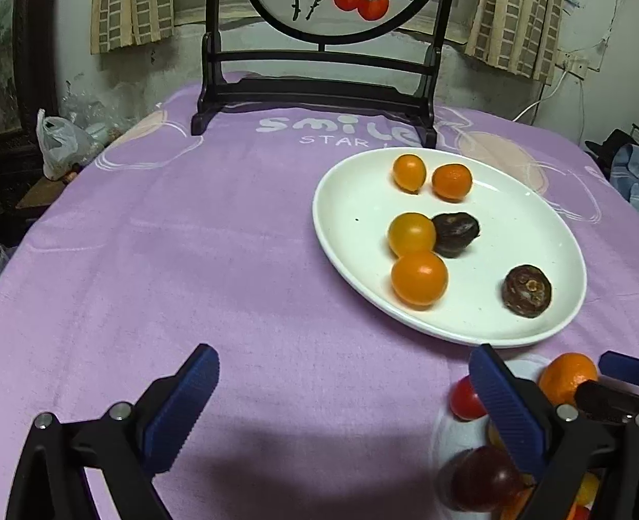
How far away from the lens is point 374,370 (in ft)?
0.609

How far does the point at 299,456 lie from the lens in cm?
14.6

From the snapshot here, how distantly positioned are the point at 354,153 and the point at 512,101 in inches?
40.19

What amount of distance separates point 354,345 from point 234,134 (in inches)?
12.88

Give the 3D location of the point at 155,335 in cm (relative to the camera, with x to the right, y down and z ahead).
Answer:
(-10.9, 5.0, 18.6)

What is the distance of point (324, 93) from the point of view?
1.447 feet

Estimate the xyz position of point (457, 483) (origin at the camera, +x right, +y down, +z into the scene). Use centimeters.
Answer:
(6.7, 11.4, 11.9)

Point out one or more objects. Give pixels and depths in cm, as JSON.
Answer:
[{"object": "white oval plate", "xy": [538, 234], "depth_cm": 27.3}, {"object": "purple cloth", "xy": [163, 249], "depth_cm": 23.7}]

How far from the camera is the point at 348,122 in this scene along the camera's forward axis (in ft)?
1.443

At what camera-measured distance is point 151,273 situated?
8.64 inches

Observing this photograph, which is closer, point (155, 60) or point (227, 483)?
point (227, 483)

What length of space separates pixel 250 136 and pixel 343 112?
16.7 cm

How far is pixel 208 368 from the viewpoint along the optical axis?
100 mm

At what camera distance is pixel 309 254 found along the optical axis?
24.9 cm

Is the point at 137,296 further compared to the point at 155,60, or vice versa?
the point at 155,60

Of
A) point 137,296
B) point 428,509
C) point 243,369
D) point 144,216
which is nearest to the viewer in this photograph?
point 428,509

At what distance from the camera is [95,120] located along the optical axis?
972 mm

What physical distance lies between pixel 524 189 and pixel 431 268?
20.6 centimetres
